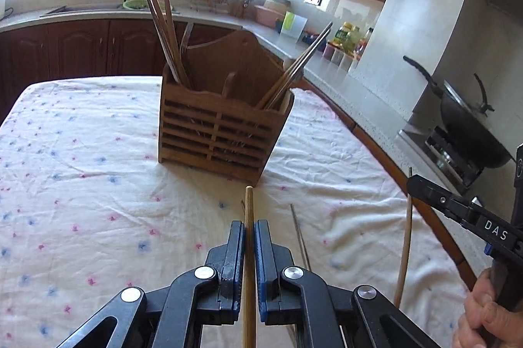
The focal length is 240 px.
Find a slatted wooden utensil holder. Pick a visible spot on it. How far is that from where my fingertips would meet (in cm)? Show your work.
Where the fingertips would meet: at (246, 229), depth ≈ 13.1 cm
Slatted wooden utensil holder: at (216, 134), depth ≈ 27.8 cm
Forward = object depth - fingertip depth = 27.8 - 13.1 = 14.7 cm
Right of the fingertips ≈ -3.5 cm
Down from the fingertips ≈ -7.3 cm
Total distance = √(forward² + right² + down²) = √(14.7² + (-3.5)² + (-7.3)²) = 16.8 cm
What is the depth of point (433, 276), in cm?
27.8
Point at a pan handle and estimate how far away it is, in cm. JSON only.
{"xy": [437, 90], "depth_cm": 55.4}
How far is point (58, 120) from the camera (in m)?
0.30
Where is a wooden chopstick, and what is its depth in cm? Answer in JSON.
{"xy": [248, 311], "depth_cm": 10.2}
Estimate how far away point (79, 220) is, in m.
0.21
